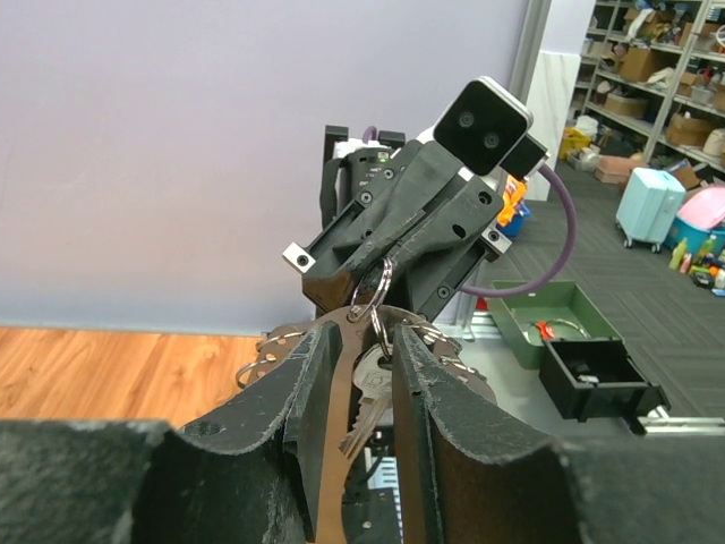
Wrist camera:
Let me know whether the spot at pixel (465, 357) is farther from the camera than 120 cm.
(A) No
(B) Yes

(A) No

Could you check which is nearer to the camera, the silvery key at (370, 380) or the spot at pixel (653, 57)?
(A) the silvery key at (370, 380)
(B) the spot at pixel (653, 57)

(A) the silvery key at (370, 380)

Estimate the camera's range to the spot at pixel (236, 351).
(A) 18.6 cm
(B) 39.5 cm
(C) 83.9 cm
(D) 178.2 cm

(C) 83.9 cm

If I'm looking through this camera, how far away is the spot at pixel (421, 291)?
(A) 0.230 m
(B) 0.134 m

(A) 0.230 m

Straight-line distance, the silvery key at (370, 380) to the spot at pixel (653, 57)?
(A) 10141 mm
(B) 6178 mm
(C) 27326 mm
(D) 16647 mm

(B) 6178 mm

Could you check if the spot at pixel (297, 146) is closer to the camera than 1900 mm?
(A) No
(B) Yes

(B) Yes

